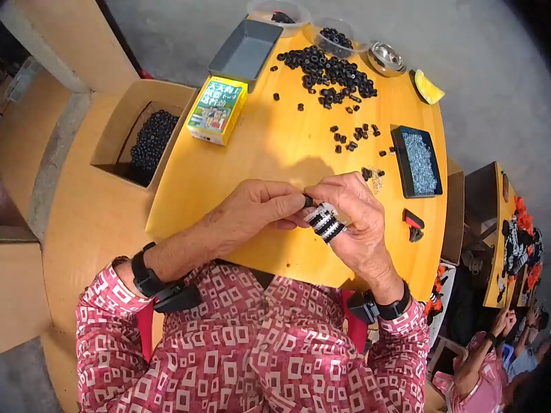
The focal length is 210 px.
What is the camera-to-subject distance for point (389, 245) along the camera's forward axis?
0.351 meters

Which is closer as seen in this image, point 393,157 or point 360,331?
point 360,331

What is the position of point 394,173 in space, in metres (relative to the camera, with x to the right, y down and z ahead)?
(0.239, -0.064, 0.372)

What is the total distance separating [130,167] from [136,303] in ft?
2.439

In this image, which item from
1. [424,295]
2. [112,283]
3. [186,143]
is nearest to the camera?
[112,283]

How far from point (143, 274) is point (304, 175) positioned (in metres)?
0.272

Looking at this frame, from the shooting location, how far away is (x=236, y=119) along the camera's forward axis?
328mm

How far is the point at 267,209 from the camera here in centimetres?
21.8

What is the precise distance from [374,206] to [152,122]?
88.7 centimetres

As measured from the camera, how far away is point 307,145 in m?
0.346

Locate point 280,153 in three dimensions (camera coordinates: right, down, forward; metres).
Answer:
(0.009, -0.086, 0.337)

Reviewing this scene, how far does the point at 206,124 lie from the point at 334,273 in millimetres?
307

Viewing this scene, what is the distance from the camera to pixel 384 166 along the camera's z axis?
0.370 meters

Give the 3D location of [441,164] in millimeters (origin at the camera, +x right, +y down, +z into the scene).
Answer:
(421, -106, 404)

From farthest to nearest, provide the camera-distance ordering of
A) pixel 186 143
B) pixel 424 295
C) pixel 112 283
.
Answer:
1. pixel 424 295
2. pixel 186 143
3. pixel 112 283

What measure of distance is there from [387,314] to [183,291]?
289mm

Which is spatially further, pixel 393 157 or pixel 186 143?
pixel 393 157

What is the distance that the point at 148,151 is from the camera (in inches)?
28.83

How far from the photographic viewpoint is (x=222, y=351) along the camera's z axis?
19.7cm

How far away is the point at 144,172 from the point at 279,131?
2.208 ft

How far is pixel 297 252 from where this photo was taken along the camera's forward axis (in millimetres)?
321

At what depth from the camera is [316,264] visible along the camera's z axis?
32.7 cm

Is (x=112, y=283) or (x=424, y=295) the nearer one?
(x=112, y=283)
